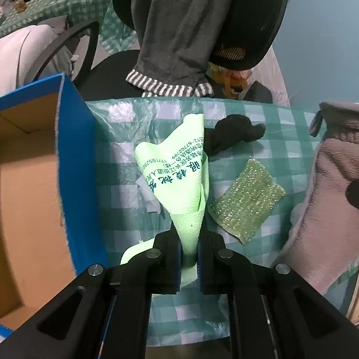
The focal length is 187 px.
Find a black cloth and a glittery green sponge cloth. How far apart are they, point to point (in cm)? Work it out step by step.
Black cloth: at (231, 134), depth ≈ 23.1 cm
Glittery green sponge cloth: at (244, 199), depth ≈ 24.0 cm
Gap across the image ≈ 8.6 cm
Depth gap = 24.0 - 23.1 = 0.9 cm
Total distance = √(gap across the image² + depth gap²) = √(8.6² + 0.9²) = 8.6 cm
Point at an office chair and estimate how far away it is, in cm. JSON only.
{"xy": [251, 16], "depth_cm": 30.1}
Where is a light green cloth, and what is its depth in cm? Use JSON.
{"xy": [180, 173], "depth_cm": 11.3}
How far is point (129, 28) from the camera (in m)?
1.019
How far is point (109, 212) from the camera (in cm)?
22.2
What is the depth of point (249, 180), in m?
0.246
